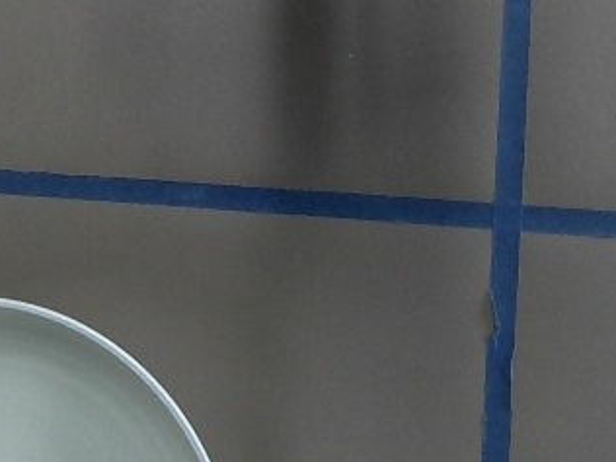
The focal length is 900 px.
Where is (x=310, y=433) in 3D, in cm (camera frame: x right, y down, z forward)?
(0.0, 7.0, 32.5)

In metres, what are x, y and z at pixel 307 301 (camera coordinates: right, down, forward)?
(-0.001, 0.025, 0.324)

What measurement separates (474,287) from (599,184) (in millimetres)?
55

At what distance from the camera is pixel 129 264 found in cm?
32.4

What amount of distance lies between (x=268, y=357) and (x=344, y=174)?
0.070 metres

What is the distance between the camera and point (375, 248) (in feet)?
1.064

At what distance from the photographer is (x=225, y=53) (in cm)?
32.3

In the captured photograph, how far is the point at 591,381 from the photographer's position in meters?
0.326

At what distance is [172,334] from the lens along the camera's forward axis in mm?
325

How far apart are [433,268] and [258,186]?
6.7 cm

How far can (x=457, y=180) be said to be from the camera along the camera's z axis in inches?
12.75

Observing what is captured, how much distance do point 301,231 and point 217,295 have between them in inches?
1.48

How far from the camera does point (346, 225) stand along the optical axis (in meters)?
0.324

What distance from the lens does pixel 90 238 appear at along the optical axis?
1.062 ft

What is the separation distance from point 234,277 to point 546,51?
0.444 feet

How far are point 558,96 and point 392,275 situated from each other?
3.34 inches

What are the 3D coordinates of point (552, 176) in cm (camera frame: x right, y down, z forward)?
(8.4, -1.9, 32.4)

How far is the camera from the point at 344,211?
0.324m
